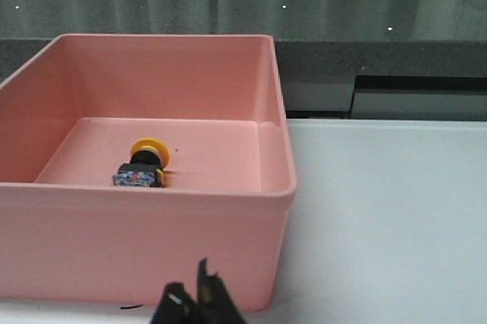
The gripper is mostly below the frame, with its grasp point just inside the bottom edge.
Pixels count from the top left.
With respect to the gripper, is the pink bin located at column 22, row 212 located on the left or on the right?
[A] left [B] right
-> A
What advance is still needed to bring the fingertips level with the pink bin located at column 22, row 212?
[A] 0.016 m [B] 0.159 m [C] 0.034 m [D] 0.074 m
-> B
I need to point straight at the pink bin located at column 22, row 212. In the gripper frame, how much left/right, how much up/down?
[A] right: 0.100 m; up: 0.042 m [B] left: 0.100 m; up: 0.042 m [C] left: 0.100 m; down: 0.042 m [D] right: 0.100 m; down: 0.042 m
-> C
